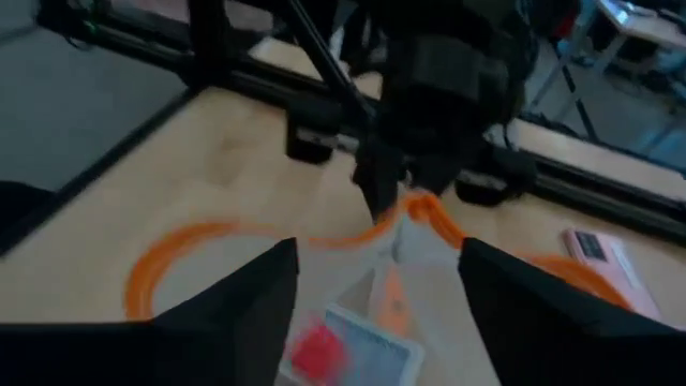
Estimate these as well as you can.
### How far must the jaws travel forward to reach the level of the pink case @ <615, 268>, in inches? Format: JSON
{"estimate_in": 9.5}

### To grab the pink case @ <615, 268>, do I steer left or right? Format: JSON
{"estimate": "right"}

